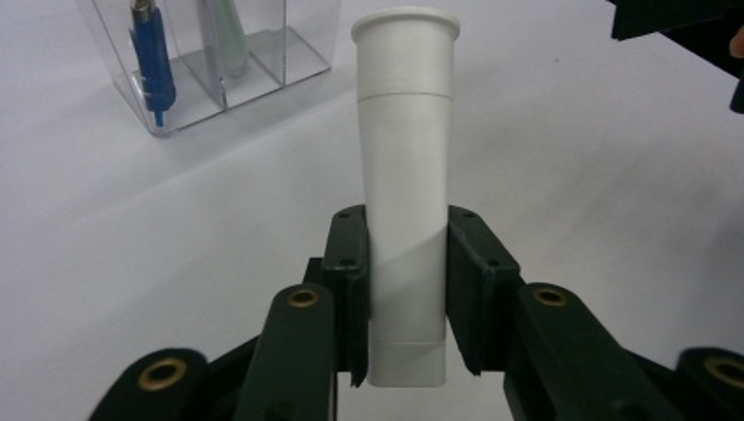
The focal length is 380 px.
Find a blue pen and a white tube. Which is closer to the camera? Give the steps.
Blue pen: at (148, 35), depth ≈ 16.4 cm
White tube: at (404, 37), depth ≈ 7.6 cm
Comparison: 7.6 < 16.4
Closer: white tube
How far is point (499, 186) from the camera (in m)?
0.239
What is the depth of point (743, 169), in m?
0.298
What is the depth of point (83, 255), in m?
0.169
